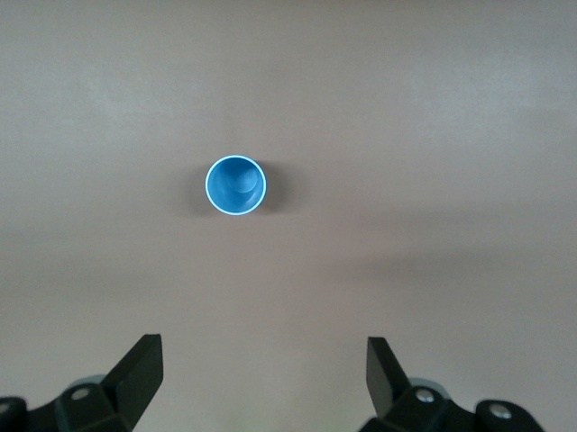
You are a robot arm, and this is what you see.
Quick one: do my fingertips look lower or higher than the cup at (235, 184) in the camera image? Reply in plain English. The fingertips are lower in the camera image.
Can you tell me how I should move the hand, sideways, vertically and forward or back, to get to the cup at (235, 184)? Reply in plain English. Relative to the gripper's fingertips, the cup at (235, 184) is positioned 7.3 cm to the left, 6.7 cm up and 40.1 cm forward.
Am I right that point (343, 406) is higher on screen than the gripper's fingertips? No.
